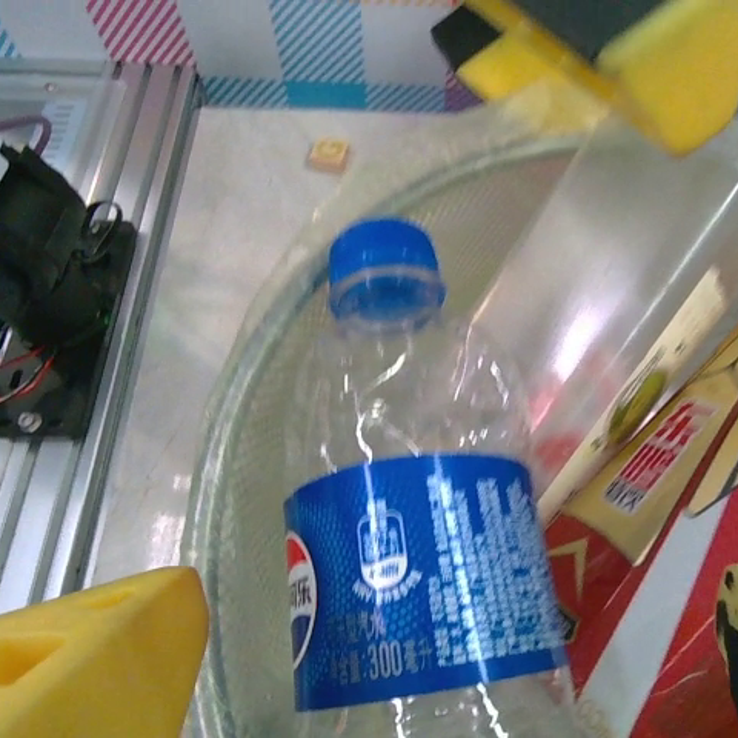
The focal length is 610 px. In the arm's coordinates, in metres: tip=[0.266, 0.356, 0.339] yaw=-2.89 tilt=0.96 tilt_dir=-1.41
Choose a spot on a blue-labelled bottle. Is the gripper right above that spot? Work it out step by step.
Blue-labelled bottle: pixel (422, 569)
Spot straight below the gripper: (451, 611)
Error right in the image ~ -0.005 m
Error up in the image ~ 0.006 m
Image right, in the arm's axes = (cos(yaw), sin(yaw)) = (cos(-2.89), sin(-2.89)) = (-0.969, -0.249)
Image up, in the arm's axes = (-sin(yaw), cos(yaw)) = (0.249, -0.969)
Move = error right * image right + error up * image up = -0.005 * (-0.969, -0.249) + 0.006 * (0.249, -0.969) = (0.006, -0.005) m
Goal = tip + move = (0.266, 0.356) + (0.006, -0.005) = (0.272, 0.351) m
Distance to move = sqrt(0.006**2 + (-0.005)**2) = 0.008 m
Lined up (within 0.02 m)? 0.008 < 0.02, so yes
